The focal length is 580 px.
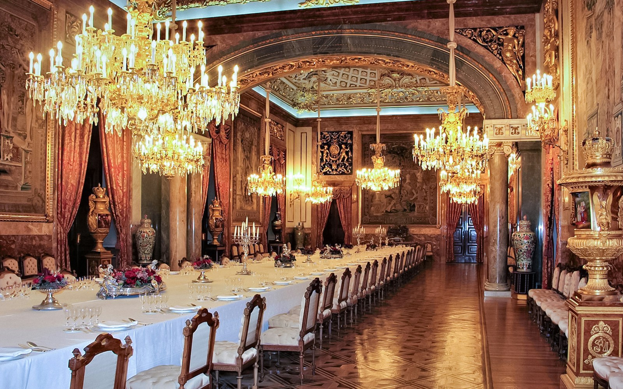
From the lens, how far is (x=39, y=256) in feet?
28.5

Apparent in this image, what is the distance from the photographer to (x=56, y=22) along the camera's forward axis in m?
9.12

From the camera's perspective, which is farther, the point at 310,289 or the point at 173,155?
the point at 173,155

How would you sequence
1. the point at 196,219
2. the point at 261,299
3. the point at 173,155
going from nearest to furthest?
the point at 261,299 → the point at 173,155 → the point at 196,219

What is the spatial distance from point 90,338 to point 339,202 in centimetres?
1821

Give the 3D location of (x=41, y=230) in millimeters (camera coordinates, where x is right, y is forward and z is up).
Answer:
(-4096, 8781, -541)

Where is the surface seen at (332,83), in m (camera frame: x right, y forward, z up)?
(0.71, 19.70, 3.79)

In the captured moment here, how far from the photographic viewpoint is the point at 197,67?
39.4ft

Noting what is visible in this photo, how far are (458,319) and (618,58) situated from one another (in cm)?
458

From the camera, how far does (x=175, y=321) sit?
4.05m

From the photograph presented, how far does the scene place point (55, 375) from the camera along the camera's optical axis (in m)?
3.04

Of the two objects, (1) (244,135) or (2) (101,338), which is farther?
(1) (244,135)

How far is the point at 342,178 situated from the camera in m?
21.3

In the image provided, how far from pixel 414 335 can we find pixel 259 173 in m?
11.3

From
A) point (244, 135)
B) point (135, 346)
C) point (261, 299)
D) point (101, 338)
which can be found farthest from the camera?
point (244, 135)

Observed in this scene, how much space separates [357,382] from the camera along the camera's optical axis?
17.2 feet

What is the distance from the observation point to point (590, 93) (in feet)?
22.4

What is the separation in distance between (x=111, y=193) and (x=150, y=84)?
5354 millimetres

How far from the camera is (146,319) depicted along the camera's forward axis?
3963mm

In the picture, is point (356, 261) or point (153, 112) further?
point (356, 261)

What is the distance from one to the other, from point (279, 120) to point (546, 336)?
46.0 feet

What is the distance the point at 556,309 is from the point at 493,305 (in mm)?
3399

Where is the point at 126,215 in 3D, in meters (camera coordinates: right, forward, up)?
(-3.49, 10.88, -0.40)
